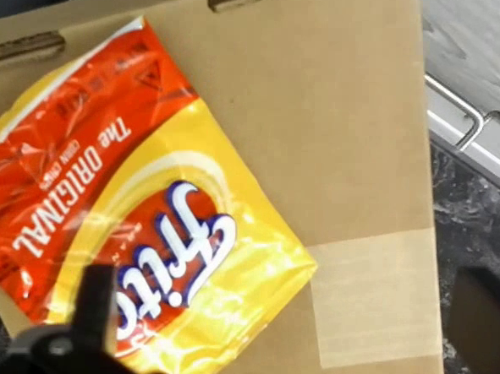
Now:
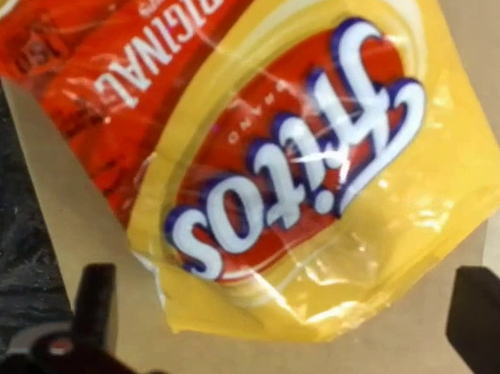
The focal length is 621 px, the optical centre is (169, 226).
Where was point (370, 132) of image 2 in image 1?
[199, 252]
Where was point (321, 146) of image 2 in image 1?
[167, 265]
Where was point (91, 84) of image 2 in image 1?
[11, 244]
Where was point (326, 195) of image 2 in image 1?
[176, 295]
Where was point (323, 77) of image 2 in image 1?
[165, 219]
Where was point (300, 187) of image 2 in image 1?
[157, 292]
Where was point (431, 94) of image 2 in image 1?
[239, 220]
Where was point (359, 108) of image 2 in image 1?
[190, 237]
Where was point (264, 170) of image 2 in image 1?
[130, 285]
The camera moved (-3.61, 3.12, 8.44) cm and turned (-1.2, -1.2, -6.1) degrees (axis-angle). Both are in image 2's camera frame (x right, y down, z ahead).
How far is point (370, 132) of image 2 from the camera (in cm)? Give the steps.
Same point in image 1: (199, 252)
Lens distortion: small
With the camera's turn undone = (199, 252) rotated by (1.2, 1.2, 6.1) degrees = (210, 243)
Parallax in x = 210 - 370 = -160 px
Pixels from centre = 210 - 169 = 41 px
Depth = (focal length * move right - pixels from centre * move ahead) / parallax = (621 * (-3.61) - 41 * 8.44) / (-160) = (-2241.81 - 346.04) / (-160) = -2587.85 / (-160) = 16.2 cm
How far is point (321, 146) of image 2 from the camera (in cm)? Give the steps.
Same point in image 1: (167, 265)
Lens distortion: small
With the camera's turn undone = (167, 265) rotated by (1.2, 1.2, 6.1) degrees = (177, 252)
Parallax in x = 177 - 321 = -144 px
Pixels from centre = 177 - 169 = 8 px
Depth = (focal length * move right - pixels from centre * move ahead) / parallax = (621 * (-3.61) - 8 * 8.44) / (-144) = (-2241.81 - 67.52) / (-144) = -2309.33 / (-144) = 16.0 cm
